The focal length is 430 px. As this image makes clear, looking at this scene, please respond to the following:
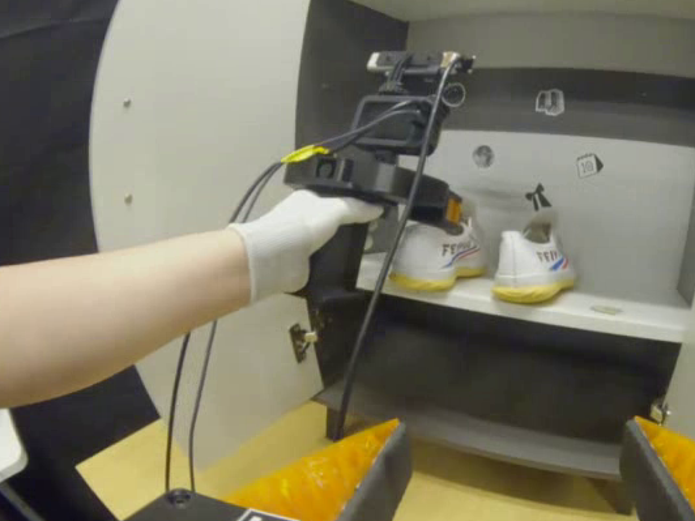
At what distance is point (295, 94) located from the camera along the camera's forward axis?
0.491 meters

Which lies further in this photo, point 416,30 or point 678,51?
point 416,30

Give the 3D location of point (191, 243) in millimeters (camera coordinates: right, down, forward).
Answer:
(-104, -12, 259)

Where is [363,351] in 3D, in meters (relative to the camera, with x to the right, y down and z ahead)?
(0.022, 0.174, 0.699)

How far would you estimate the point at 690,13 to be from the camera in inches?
12.99

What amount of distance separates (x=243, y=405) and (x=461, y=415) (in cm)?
28.3

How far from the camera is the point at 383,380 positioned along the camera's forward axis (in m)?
0.606

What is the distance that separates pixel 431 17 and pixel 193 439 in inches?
30.13

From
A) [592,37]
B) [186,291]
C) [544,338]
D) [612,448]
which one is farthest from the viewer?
[544,338]

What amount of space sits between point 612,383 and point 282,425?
1.835 ft

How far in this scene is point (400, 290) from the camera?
0.470 meters

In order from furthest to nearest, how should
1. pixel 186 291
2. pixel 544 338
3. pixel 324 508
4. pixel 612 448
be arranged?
pixel 544 338, pixel 612 448, pixel 186 291, pixel 324 508

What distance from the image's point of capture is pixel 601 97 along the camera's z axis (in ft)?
1.567

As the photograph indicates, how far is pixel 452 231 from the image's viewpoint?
1.412 ft

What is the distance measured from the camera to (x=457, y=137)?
645 millimetres

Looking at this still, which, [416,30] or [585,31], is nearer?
[585,31]

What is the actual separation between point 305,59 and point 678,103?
51.8 cm

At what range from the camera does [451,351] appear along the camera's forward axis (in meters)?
0.665

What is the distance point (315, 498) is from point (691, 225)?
58.6cm

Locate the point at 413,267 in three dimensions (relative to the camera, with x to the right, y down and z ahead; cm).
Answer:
(7.0, 0.8, 44.0)

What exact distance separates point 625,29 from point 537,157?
27.3 centimetres

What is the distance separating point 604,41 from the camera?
44.8cm
